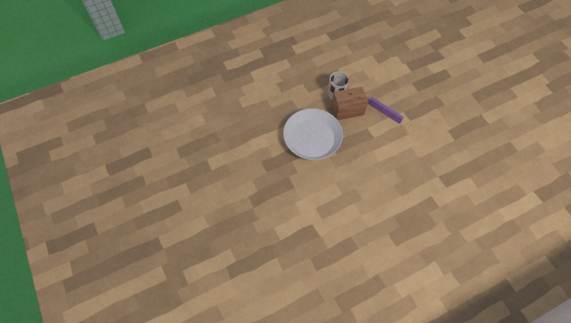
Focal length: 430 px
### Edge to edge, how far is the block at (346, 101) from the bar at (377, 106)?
2.1 cm

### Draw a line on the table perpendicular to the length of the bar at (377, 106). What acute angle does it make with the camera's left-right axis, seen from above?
51 degrees

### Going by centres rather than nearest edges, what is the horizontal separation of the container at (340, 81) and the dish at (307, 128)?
15.6 cm

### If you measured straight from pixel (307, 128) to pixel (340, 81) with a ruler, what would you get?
16.4 cm

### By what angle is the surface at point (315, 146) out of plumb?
90 degrees

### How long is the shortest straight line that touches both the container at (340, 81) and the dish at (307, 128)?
5.7 cm

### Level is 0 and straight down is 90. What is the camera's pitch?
63 degrees

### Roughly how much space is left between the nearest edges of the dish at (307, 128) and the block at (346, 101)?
1.0 cm

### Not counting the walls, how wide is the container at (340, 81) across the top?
4.6 cm

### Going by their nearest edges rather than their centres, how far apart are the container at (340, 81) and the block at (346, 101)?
0.9 cm

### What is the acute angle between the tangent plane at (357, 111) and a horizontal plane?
90 degrees

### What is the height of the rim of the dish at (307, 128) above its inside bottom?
2.3 cm

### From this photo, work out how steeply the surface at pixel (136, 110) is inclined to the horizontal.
0 degrees

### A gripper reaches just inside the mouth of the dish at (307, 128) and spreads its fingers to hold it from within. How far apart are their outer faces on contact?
14.7 cm

